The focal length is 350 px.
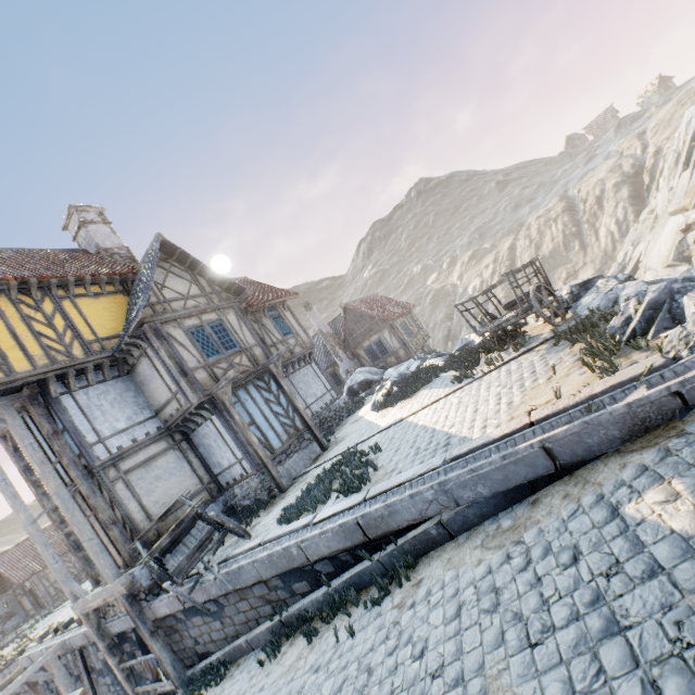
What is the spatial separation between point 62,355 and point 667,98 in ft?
280

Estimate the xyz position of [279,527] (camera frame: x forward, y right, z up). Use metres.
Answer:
(8.16, -1.59, -4.22)

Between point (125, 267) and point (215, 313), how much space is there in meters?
4.37

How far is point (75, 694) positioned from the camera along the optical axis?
3.18m

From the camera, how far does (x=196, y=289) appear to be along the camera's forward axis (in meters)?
13.4

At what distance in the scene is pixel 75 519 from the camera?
30.4 ft

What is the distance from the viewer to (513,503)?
4.65 meters

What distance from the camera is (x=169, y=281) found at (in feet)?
41.7

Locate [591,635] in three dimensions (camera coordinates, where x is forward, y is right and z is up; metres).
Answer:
(2.66, 1.87, -2.21)

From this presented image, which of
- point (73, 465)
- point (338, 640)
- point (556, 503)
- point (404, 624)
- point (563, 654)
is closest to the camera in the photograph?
point (563, 654)

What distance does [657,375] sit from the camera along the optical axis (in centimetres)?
395

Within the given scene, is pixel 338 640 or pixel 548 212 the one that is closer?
pixel 338 640

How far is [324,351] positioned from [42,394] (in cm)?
2014

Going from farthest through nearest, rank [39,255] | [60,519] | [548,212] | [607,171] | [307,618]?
[548,212] → [607,171] → [39,255] → [60,519] → [307,618]

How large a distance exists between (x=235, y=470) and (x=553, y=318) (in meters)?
10.8

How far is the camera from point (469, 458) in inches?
199

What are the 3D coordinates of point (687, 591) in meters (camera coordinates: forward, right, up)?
(2.41, 2.36, -1.69)

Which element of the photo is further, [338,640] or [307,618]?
[307,618]

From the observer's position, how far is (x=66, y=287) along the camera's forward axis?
11.7 m

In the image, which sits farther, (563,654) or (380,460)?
(380,460)

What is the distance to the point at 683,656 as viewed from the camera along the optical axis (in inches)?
85.0

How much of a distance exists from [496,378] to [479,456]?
3.42m

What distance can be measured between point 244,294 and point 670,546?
46.3ft
